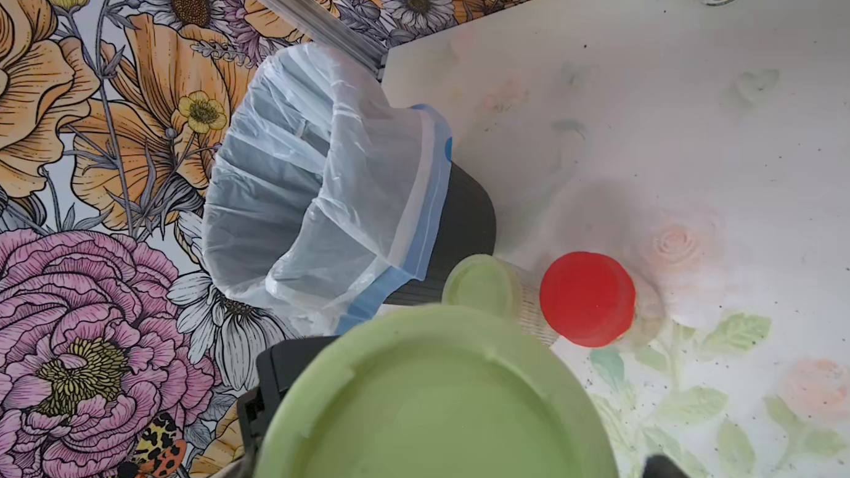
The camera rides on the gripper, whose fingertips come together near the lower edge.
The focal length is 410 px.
Input: How far to the side of the end effector does the green-lidded jar located at x=479, y=281 lie?
Output: 2.3 cm right
Input: Is the red-lidded jar located at x=588, y=298 less than 10 cm from the gripper's fingertips? (Y/N)
Output: N
Input: Tell me the along-axis distance from the gripper's tips to the green-lidded jar located at x=479, y=281.
Output: 26.2 cm
